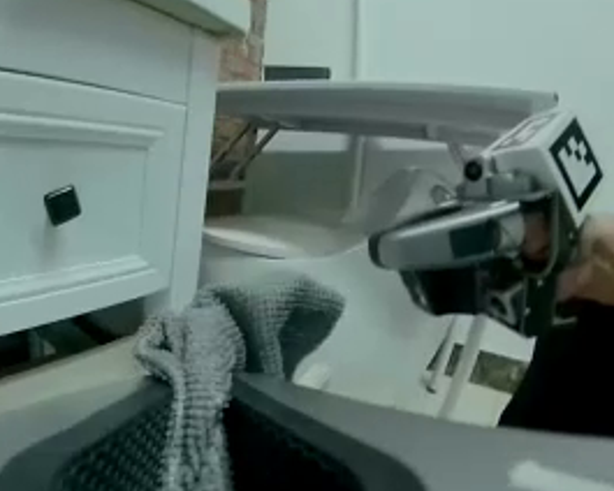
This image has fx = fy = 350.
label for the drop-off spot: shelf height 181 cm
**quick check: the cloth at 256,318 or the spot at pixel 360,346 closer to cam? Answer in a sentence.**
From the camera's viewpoint, the closer of the cloth at 256,318 and the spot at pixel 360,346 is the cloth at 256,318.

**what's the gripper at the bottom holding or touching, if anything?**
a grey textured cloth

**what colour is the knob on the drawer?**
the drawer knob is black.

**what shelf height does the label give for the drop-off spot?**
the label gives a shelf height of 181 cm.

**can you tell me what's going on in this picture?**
it looks like a bathroom with a white cabinet and a toilet, a grey cloth in the foreground, and a handheld device with a black and white marker on the right.

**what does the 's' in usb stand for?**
serial

